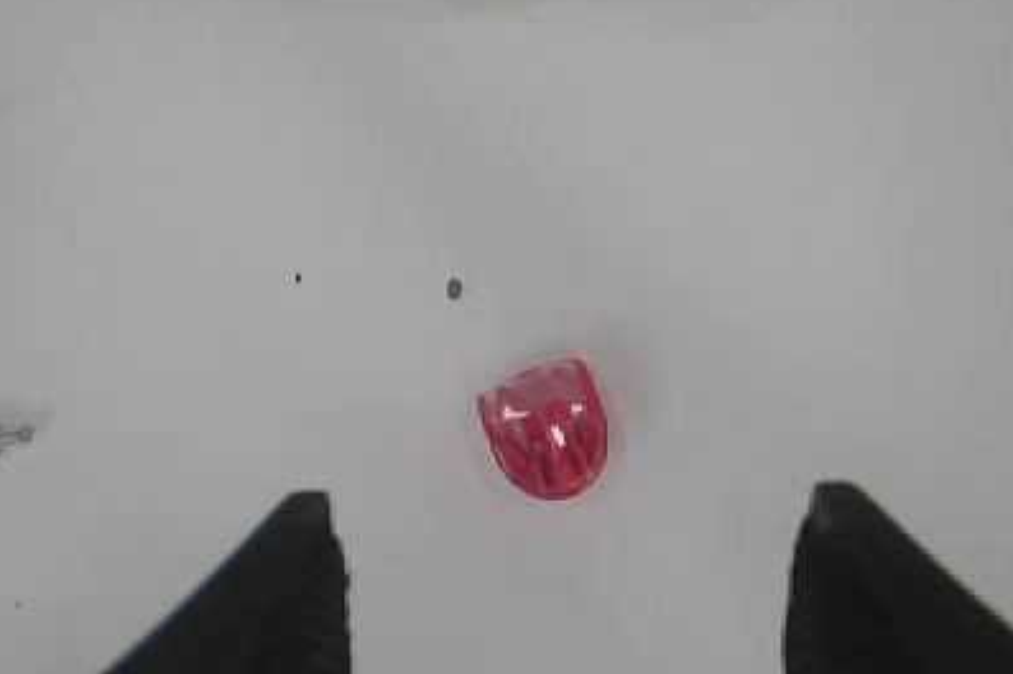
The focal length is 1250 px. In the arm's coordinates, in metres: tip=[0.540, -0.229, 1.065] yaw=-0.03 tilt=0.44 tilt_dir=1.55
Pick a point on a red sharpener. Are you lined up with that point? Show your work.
Red sharpener: at (544, 427)
Spot straight below the gripper: (546, 354)
Offset right in the picture ≈ -0.001 m
Offset up in the picture ≈ -0.022 m
Picture right, in the arm's axes = (cos(yaw), sin(yaw)) = (cos(-0.03), sin(-0.03)) = (1.000, -0.030)
Picture up, in the arm's axes = (-sin(yaw), cos(yaw)) = (0.030, 1.000)
Move = offset right × picture right + offset up × picture up = -0.001 × (1.000, -0.030) + (-0.022) × (0.030, 1.000) = (-0.002, -0.022) m
Target = tip + move = (0.540, -0.229) + (-0.002, -0.022) = (0.538, -0.251) m
Distance to move = √((-0.002)² + (-0.022)²) = 0.022 m
Lined up (within 0.02 m)? 0.022 ≥ 0.02, so no
